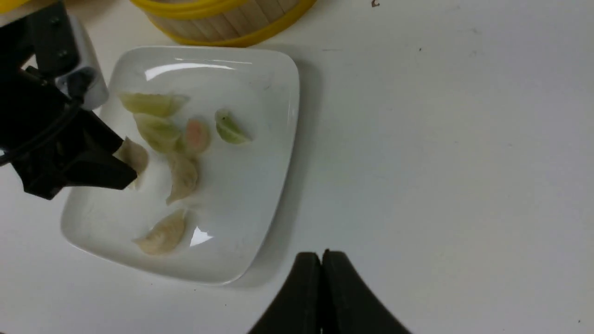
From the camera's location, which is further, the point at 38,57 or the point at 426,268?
the point at 426,268

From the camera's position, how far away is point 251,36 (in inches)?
17.53

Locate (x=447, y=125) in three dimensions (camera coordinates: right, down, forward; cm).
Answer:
(12.3, -4.3, 36.6)

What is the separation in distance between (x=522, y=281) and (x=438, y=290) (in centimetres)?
6.0

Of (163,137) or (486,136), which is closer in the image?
(486,136)

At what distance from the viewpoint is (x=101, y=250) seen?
17.25 inches

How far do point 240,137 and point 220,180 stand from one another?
0.153 feet

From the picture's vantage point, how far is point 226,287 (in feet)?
1.27

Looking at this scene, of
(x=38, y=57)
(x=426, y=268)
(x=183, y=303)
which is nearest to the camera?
(x=38, y=57)

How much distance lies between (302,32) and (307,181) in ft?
0.54

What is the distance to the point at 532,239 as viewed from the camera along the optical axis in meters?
0.32

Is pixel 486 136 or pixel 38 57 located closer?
pixel 38 57

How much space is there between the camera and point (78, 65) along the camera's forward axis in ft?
0.92

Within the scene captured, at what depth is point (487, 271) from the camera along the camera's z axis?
0.32 metres

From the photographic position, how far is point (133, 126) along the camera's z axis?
467mm

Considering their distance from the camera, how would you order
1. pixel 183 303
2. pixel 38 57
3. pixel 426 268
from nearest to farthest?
pixel 38 57 → pixel 426 268 → pixel 183 303

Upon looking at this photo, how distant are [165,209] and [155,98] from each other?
122 mm

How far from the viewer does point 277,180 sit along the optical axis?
393 millimetres

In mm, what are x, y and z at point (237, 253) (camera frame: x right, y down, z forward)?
(-63, 73, 390)

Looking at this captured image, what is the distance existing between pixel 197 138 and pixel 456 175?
250mm

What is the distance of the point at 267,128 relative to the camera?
41.6cm

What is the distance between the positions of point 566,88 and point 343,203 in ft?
0.67

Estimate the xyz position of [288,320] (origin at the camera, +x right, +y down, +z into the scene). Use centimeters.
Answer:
(-0.3, 2.8, 8.0)
